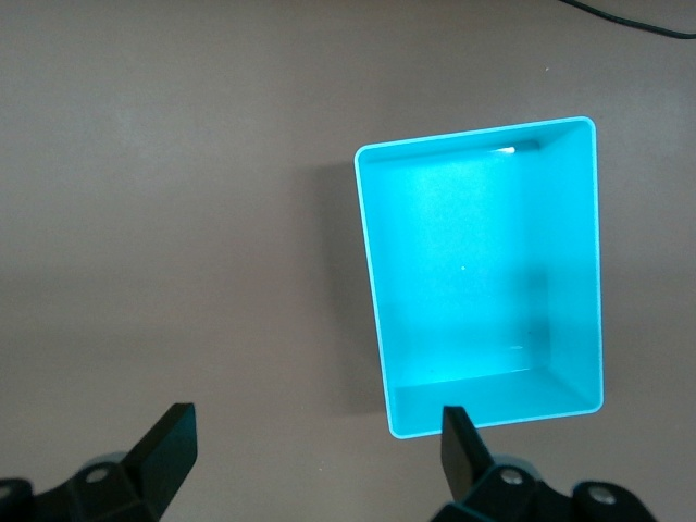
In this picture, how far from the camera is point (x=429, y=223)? 51.7 cm.
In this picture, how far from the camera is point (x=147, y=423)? 56.5 cm.
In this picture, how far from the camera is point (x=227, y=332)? 54.3 cm.
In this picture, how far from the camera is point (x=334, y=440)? 57.1 cm.
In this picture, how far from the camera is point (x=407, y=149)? 43.8 cm.
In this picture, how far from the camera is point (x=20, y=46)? 48.1 cm.
